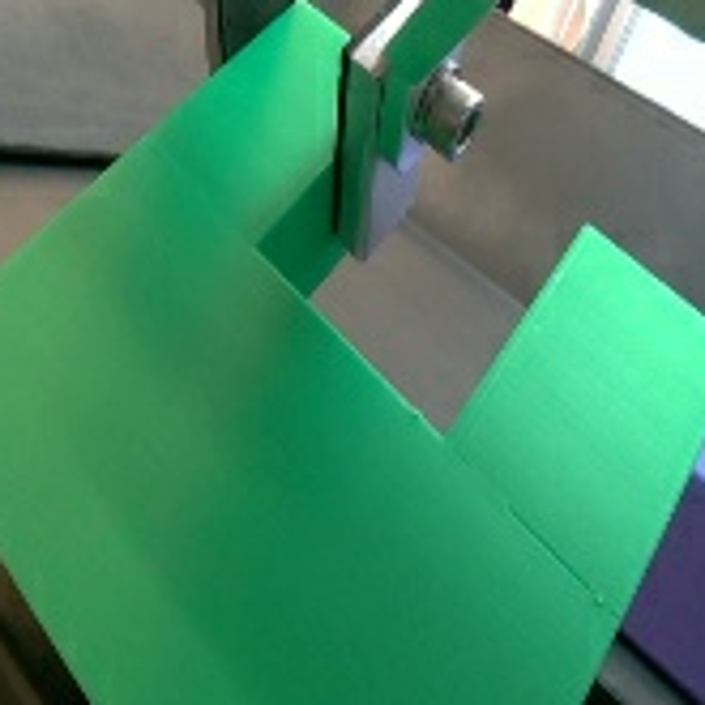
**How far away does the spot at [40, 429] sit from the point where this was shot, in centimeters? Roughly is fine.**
~10 centimeters

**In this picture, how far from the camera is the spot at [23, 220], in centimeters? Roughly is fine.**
~25 centimeters

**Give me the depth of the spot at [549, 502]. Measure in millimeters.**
~102 millimeters

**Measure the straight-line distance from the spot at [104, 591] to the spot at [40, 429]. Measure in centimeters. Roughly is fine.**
~2 centimeters

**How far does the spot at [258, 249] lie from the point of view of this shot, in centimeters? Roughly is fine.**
~12 centimeters

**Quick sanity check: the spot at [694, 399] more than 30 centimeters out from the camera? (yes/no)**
no

